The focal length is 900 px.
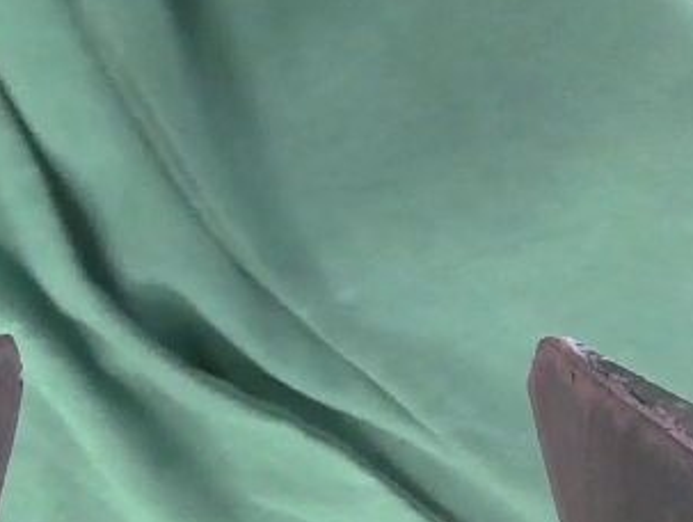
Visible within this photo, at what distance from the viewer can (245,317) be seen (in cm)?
21.8

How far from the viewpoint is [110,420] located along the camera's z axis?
0.229 metres

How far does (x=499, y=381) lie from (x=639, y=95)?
0.076 meters

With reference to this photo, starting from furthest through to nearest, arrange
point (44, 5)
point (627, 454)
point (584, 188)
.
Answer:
point (584, 188)
point (44, 5)
point (627, 454)

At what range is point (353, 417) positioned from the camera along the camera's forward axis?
232 mm

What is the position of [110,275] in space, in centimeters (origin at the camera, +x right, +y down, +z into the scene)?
(-5.7, 0.3, 21.3)

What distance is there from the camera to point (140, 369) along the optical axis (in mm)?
224

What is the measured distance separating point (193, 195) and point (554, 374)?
0.097 meters

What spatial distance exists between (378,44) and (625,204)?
0.068 metres

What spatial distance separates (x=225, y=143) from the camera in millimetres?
196

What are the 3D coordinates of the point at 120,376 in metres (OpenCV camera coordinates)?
(-0.059, 0.029, 0.226)

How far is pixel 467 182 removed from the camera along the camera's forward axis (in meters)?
0.203

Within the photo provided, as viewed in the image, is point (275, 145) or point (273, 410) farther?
point (273, 410)

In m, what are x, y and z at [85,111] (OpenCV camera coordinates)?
(-0.058, -0.034, 0.192)

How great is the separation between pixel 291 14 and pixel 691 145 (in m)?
0.092

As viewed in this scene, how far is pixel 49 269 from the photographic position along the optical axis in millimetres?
210

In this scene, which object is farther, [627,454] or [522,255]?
[522,255]

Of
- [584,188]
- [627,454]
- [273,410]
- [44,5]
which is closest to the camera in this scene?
[627,454]

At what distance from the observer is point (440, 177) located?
0.664ft

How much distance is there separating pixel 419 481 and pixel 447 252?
0.224ft

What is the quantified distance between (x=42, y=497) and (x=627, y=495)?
180mm

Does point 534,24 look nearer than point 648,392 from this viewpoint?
No

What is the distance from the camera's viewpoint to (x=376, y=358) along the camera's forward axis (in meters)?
0.222
